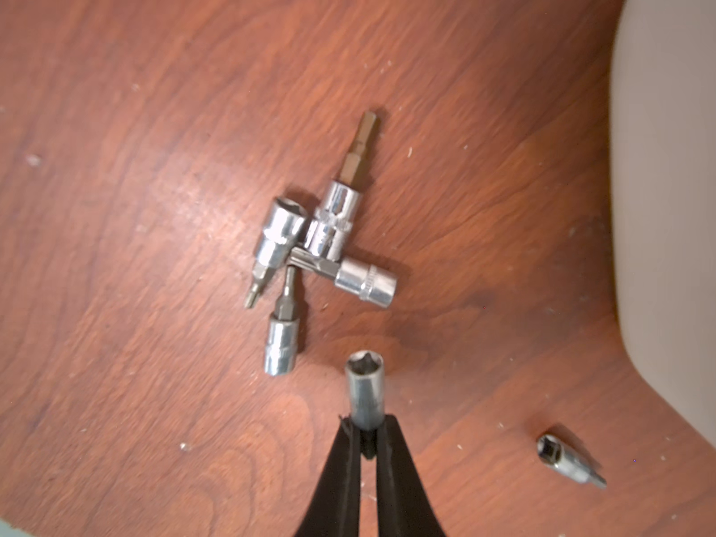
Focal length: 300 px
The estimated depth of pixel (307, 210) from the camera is 9.0 cm.
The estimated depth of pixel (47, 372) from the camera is 10.9 cm.
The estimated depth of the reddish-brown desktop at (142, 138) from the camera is 8.4 cm.
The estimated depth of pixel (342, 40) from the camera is 7.6 cm.
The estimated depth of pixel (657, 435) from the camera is 12.1 cm.
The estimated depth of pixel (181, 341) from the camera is 10.5 cm.
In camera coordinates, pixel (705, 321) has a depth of 6.5 cm.
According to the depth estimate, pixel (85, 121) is 8.3 cm from the camera.
